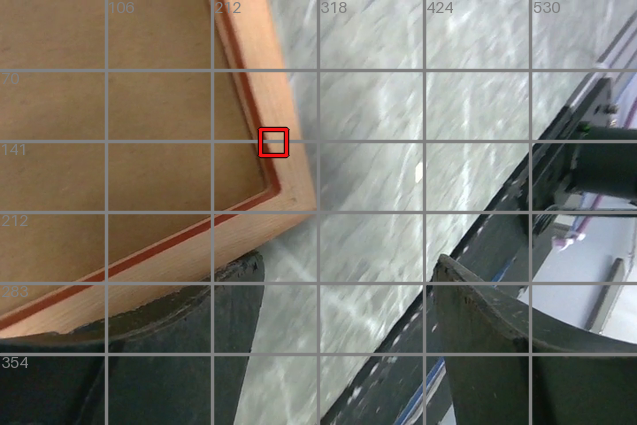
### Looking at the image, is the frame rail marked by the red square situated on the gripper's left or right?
left

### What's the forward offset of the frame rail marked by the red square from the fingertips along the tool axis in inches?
1.1

